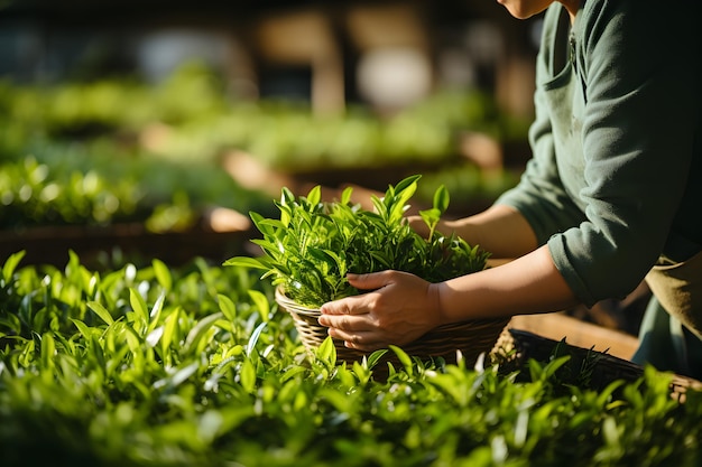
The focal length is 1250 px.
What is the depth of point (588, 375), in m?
1.707
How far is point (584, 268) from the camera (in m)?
1.601
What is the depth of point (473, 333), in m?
1.700
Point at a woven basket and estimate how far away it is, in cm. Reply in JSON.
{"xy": [417, 348], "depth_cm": 169.4}
